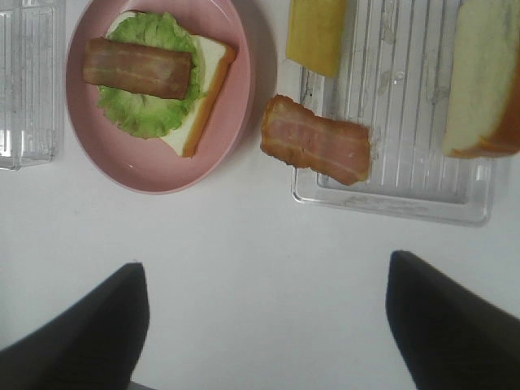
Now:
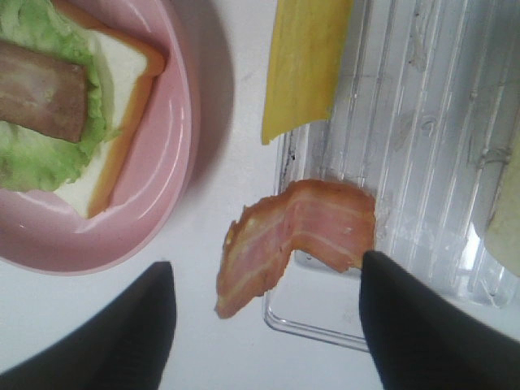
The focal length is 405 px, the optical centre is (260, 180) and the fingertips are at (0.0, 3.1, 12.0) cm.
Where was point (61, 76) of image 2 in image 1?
[176, 61]
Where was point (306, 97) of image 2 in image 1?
[318, 55]
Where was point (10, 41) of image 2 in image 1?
[148, 45]
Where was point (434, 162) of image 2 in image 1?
[405, 103]
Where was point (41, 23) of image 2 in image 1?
[168, 32]
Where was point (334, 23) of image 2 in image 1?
[334, 20]
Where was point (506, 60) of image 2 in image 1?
[441, 32]
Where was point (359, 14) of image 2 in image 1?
[350, 15]
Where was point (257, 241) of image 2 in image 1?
[285, 124]
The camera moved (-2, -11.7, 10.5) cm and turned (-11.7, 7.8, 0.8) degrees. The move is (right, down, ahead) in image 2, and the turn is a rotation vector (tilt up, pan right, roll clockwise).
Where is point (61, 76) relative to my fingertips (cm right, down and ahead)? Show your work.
Match in image 1: (176, 61)
Lens distortion: small
Corrected for the turn = (176, 61) rotated by (11.7, -7.8, -0.8) degrees = (103, -42)
Shift in y = -42 - 76 = -118 px
Pixels from centre = -42 - 180 = -222 px
Depth = (focal length * move down - pixels from centre * move ahead) / shift = (405 * (-11.7) - (-222) * 10.5) / (-118) = (-4738.5 - (-2331)) / (-118) = -2407.5 / (-118) = 20.4 cm
Right of the camera: about -9.9 cm
Down from the camera: about -5.1 cm
From the fingertips = (right, down, depth) - fingertips = (-9.9, -5.1, 20.4) - (0.0, 3.1, 12.0) = (-9.9, -8.2, 8.4) cm
Would closing now pinch that exact spot? no
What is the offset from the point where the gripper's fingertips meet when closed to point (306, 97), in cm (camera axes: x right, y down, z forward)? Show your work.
Match in image 1: (318, 55)
Lens distortion: small
Corrected for the turn = (318, 55) rotated by (11.7, -7.8, -0.8) degrees = (262, -42)
Shift in y = -42 - 97 = -139 px
Pixels from centre = -42 - 180 = -222 px
Depth = (focal length * move down - pixels from centre * move ahead) / shift = (405 * (-11.7) - (-222) * 10.5) / (-139) = (-4738.5 - (-2331)) / (-139) = -2407.5 / (-139) = 17.3 cm
Right of the camera = (x - centre x) * depth / focal length = (306 - 260) * 17.3 / 405 = 2.0 cm
Down from the camera = (y - centre y) * depth / focal length = (97 - 180) * 17.3 / 405 = -3.5 cm
From the fingertips = (right, down, depth) - fingertips = (2.0, -3.5, 17.3) - (0.0, 3.1, 12.0) = (2.0, -6.6, 5.3) cm
Would closing now pinch that exact spot? no
